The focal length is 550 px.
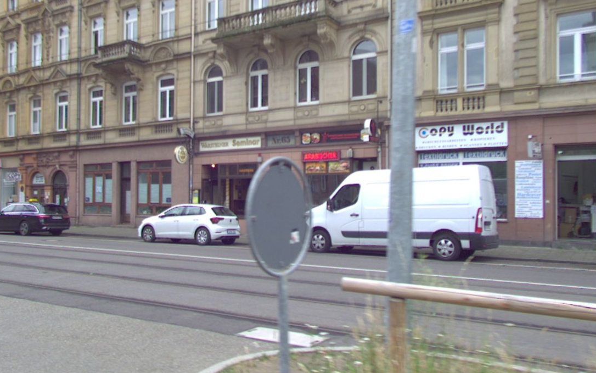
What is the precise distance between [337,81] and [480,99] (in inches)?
209

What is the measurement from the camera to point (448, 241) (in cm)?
1460

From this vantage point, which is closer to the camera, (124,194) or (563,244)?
(563,244)

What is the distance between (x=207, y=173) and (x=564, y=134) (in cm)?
1440

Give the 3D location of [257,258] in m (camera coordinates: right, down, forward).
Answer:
(-1.04, 1.75, 13.64)

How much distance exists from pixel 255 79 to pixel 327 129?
4.58 m

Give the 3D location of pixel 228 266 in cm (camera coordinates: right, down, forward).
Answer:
(-151, 167, 1165)

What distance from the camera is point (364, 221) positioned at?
620 inches

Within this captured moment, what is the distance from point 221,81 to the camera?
26792mm

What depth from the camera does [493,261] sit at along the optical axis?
14684 mm

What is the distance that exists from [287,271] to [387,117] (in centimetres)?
1090

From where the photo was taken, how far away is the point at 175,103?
93.4ft

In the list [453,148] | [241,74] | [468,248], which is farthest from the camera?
[241,74]

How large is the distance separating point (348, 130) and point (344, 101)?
1.10 metres

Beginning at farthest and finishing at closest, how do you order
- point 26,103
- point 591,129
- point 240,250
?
1. point 26,103
2. point 591,129
3. point 240,250

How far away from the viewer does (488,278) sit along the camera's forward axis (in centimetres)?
1053

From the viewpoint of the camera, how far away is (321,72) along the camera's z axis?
24.7 metres

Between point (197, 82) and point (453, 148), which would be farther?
point (197, 82)

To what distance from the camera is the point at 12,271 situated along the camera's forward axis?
1034 centimetres

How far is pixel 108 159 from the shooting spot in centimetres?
2785

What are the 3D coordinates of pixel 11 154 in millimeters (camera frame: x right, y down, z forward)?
(-17521, -1892, 31947)

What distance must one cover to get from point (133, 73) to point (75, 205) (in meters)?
8.07

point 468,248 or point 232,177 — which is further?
point 232,177
